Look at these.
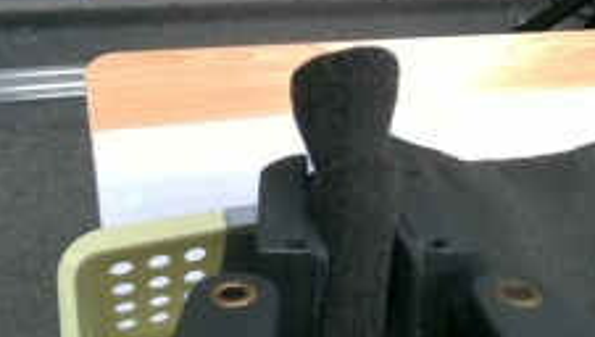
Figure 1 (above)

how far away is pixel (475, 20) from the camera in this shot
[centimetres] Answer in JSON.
{"estimate_cm": 164.1}

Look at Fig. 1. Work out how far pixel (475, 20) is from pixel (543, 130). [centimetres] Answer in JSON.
{"estimate_cm": 130.1}

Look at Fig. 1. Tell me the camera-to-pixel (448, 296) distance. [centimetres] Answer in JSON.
{"estimate_cm": 8.2}

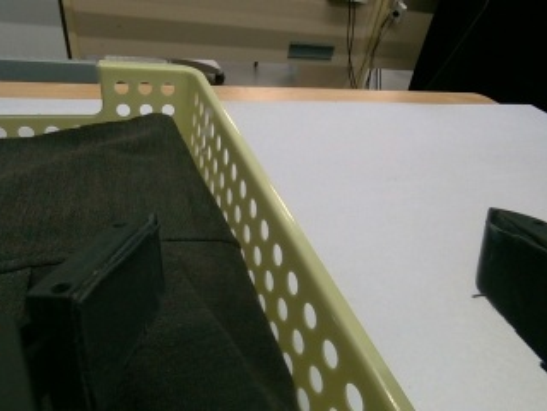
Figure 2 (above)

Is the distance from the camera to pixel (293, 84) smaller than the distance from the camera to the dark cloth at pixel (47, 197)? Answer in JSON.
{"estimate": false}

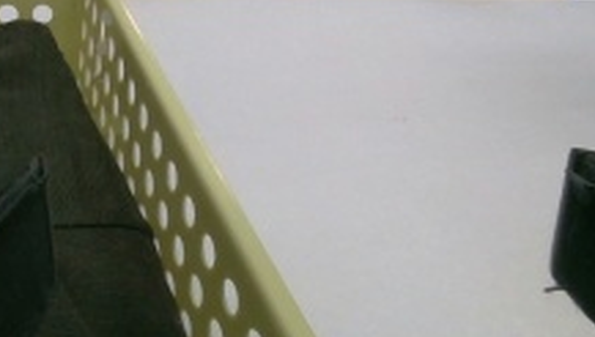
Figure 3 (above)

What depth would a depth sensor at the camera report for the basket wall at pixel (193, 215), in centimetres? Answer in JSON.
{"estimate_cm": 16.4}

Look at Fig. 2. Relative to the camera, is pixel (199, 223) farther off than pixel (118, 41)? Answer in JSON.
{"estimate": false}

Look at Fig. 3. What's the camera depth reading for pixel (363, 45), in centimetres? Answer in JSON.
{"estimate_cm": 44.0}

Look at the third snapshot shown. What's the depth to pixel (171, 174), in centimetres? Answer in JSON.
{"estimate_cm": 17.6}

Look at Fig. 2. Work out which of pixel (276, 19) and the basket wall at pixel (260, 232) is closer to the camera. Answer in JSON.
{"estimate": "basket wall at pixel (260, 232)"}

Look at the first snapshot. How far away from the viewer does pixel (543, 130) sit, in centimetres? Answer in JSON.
{"estimate_cm": 44.2}

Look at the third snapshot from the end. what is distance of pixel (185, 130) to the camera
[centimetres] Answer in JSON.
{"estimate_cm": 36.8}

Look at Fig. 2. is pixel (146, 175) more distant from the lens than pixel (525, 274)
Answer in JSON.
{"estimate": true}

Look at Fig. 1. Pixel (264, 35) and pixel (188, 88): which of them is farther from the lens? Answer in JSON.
{"estimate": "pixel (264, 35)"}

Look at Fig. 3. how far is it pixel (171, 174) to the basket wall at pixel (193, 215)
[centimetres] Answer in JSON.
{"estimate_cm": 1.9}

